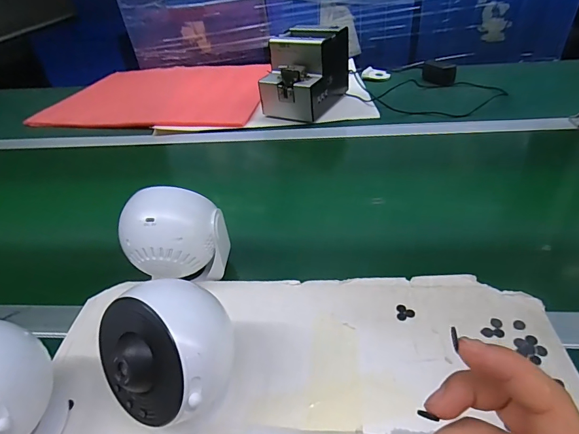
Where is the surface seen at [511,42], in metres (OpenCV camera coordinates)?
(0.630, -0.495, 1.053)

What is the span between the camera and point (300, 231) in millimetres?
1264

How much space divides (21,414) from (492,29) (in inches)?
49.94

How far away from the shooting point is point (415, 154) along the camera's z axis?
1145mm

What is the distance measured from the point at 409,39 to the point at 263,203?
65.6cm

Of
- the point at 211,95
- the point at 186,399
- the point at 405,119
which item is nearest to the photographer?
the point at 186,399

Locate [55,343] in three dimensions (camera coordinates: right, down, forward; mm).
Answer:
(-246, 134, 393)

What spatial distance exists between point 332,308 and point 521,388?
0.260 metres

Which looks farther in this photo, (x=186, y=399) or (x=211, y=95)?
(x=211, y=95)

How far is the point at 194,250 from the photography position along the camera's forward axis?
15.35 inches

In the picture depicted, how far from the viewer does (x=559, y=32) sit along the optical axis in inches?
40.22

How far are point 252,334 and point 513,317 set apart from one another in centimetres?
26.2

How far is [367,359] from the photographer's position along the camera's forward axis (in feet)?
1.150

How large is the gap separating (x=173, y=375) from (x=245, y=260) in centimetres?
102.5

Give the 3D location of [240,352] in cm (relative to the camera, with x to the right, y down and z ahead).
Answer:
(-4.7, 13.1, 36.0)

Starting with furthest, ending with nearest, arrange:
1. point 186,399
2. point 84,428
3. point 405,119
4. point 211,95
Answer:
1. point 211,95
2. point 405,119
3. point 84,428
4. point 186,399

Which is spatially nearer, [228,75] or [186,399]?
[186,399]

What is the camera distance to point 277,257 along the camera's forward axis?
1275 millimetres

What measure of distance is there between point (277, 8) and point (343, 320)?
95.3cm

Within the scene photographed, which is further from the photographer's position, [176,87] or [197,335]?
[176,87]

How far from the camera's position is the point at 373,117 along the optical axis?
2.553ft

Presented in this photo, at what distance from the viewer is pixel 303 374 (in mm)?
343

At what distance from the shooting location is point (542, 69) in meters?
0.912
